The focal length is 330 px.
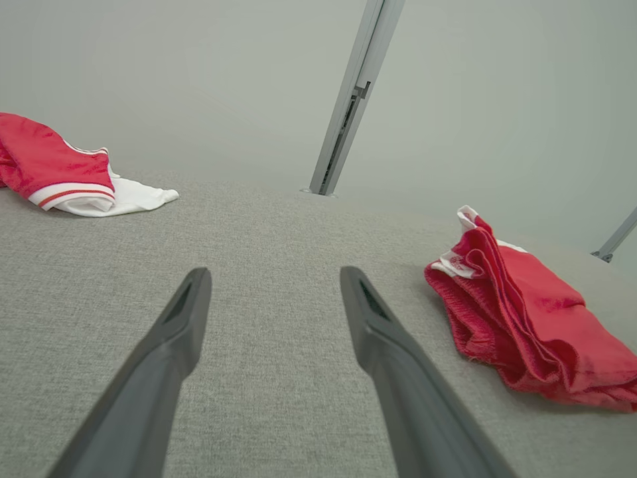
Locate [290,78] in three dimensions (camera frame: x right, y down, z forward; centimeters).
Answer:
(-6.1, -33.9, 69.7)

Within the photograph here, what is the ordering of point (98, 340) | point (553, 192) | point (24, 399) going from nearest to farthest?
point (24, 399)
point (98, 340)
point (553, 192)

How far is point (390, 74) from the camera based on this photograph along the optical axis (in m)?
0.73

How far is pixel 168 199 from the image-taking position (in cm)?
32.1

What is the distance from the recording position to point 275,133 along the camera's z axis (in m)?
0.75

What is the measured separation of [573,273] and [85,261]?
612mm

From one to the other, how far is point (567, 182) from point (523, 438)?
1.00 meters

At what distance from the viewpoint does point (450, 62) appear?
29.35 inches

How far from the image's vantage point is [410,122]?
801 millimetres

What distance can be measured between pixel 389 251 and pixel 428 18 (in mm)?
581

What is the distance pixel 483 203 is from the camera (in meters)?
0.97

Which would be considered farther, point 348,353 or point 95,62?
point 95,62

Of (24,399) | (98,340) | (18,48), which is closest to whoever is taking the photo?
(24,399)

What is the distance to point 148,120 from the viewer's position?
2.225 feet

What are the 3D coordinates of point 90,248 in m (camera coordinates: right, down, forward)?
(-0.174, 0.007, 0.230)

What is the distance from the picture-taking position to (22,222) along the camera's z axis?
0.765ft

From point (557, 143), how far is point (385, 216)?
72.4cm

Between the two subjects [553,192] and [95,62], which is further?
[553,192]

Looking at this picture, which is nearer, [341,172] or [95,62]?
[95,62]

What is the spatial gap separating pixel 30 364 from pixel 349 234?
29.8cm

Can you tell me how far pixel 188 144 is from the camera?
0.72 meters

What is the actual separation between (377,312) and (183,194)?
0.32m

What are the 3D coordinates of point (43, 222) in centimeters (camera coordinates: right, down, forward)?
(-22.4, -1.4, 24.0)
